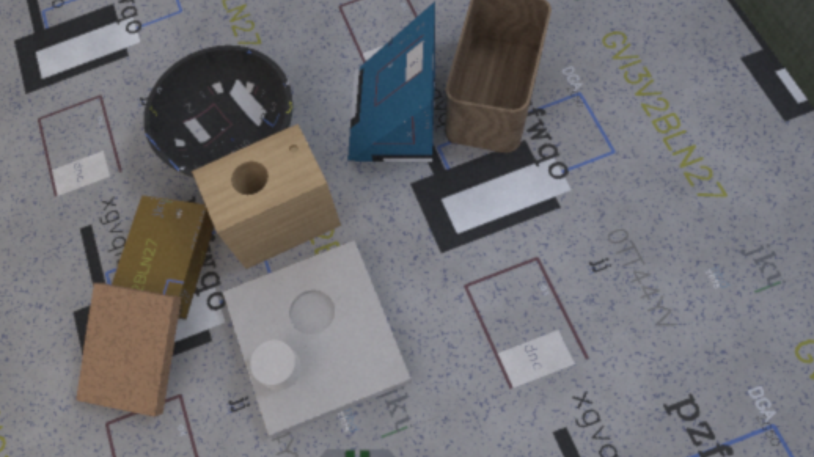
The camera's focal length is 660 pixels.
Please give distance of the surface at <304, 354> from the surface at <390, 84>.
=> 216 mm
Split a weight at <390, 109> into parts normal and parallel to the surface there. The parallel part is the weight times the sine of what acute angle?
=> 50°
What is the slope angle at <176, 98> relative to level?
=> 59°
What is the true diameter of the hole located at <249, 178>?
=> 26 mm
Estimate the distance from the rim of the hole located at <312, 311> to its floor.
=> 5 mm
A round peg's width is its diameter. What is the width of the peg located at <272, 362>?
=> 31 mm
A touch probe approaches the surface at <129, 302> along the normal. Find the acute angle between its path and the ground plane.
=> 71°
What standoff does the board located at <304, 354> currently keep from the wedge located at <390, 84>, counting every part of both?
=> 75 mm
